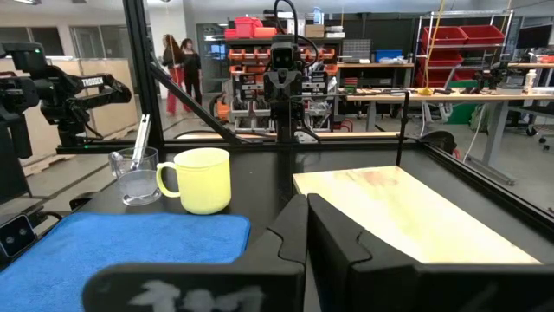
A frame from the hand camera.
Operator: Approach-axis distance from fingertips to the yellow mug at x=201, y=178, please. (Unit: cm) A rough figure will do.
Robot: 28 cm
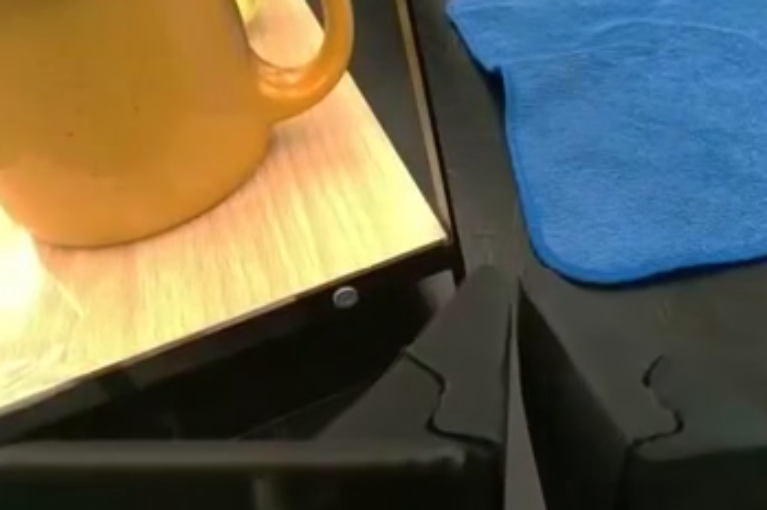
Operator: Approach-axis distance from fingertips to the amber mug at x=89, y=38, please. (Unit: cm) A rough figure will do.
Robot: 9 cm
